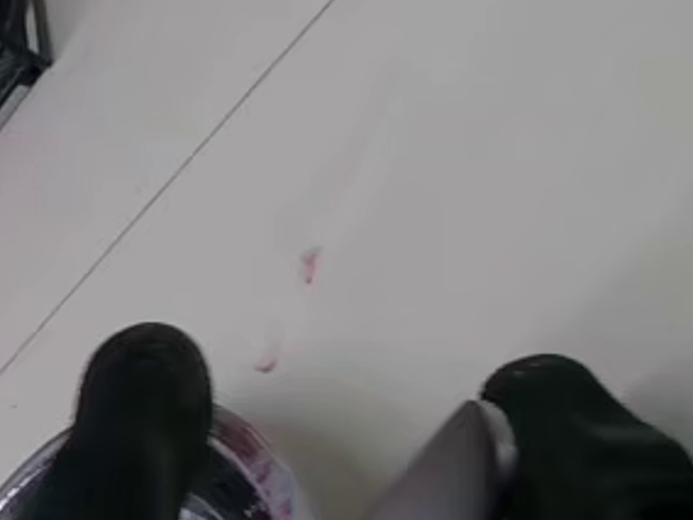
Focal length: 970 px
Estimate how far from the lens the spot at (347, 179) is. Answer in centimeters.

20.3 cm

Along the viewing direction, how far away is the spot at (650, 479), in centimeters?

7.1 cm

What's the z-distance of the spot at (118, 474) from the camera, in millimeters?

73 mm

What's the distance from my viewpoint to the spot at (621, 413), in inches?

3.3 in

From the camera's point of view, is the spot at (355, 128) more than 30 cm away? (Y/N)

N

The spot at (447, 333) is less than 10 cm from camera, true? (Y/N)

N

